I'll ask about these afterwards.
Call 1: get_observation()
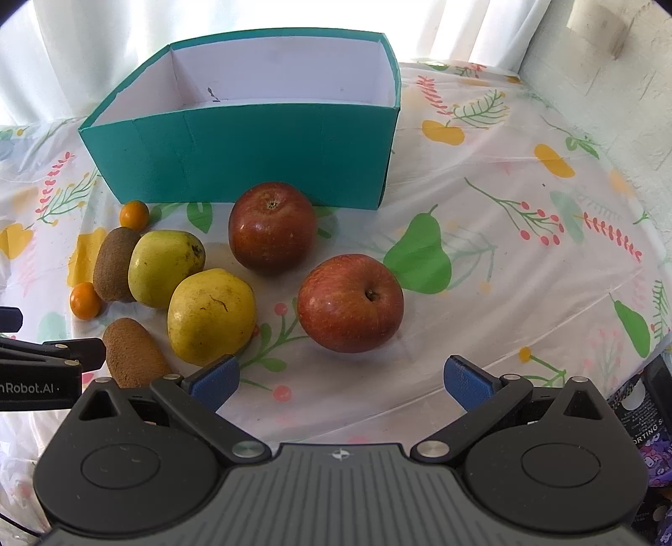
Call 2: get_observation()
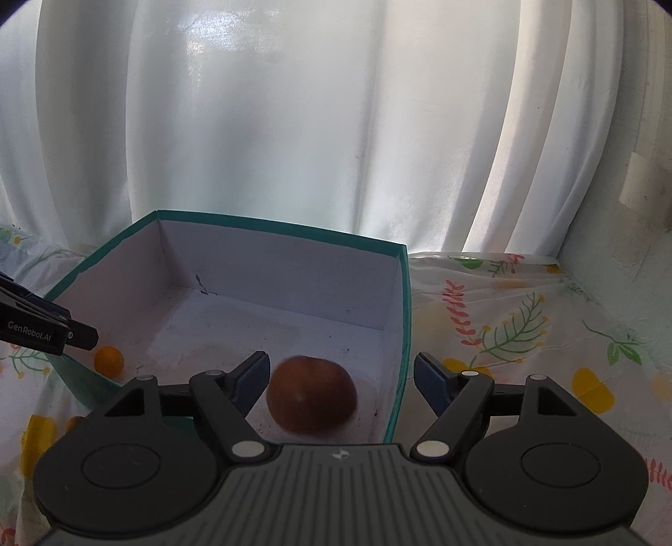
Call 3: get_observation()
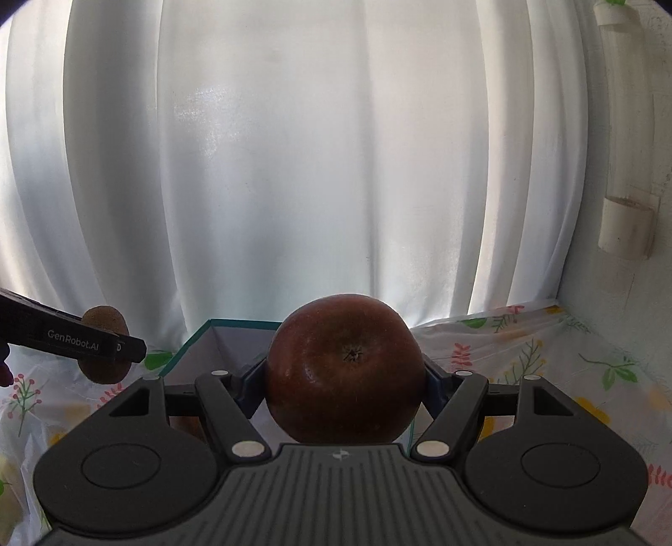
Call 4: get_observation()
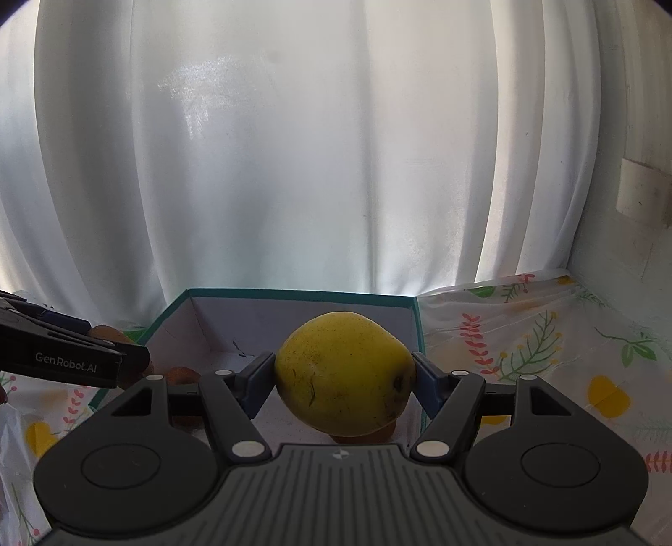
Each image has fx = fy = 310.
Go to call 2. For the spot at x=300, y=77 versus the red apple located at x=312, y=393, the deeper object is the spot at x=300, y=77.
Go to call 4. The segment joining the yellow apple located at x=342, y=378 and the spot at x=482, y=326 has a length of 37.7 cm.
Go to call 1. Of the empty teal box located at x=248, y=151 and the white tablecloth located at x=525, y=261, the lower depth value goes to the empty teal box.
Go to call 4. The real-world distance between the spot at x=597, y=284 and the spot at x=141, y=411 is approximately 65.5 cm.
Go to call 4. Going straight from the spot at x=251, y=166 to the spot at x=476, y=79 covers 30.7 cm.
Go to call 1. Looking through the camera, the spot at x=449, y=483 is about 4.5 cm away.
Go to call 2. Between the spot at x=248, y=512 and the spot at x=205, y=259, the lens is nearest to the spot at x=248, y=512.
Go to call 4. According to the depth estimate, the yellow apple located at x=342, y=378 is 10.6 cm from the camera.
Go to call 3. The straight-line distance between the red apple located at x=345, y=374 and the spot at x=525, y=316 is 56.7 cm.
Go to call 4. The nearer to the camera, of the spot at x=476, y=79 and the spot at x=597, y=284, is the spot at x=476, y=79.
